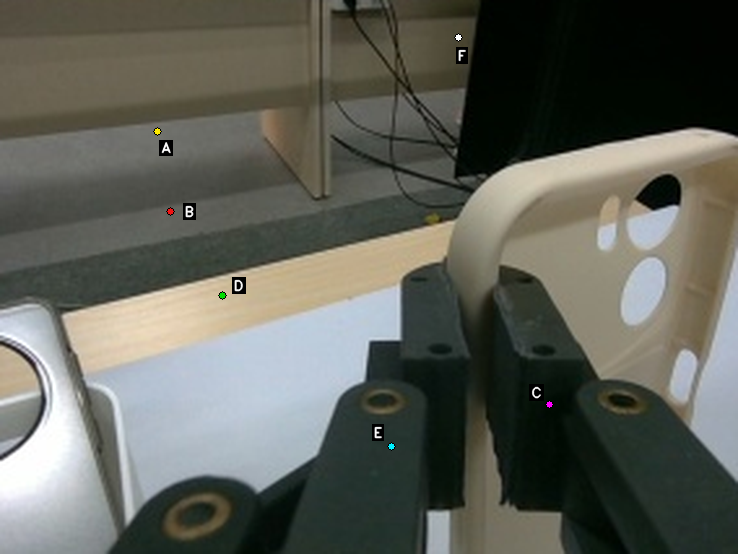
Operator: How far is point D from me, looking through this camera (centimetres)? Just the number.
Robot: 49.1
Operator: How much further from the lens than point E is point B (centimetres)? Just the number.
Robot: 176.9
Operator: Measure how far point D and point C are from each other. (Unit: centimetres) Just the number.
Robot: 44.0
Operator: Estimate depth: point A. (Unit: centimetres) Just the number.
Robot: 231.3
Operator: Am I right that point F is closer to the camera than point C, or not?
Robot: no
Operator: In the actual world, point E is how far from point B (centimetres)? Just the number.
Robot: 188.9
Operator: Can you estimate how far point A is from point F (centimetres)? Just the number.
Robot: 126.3
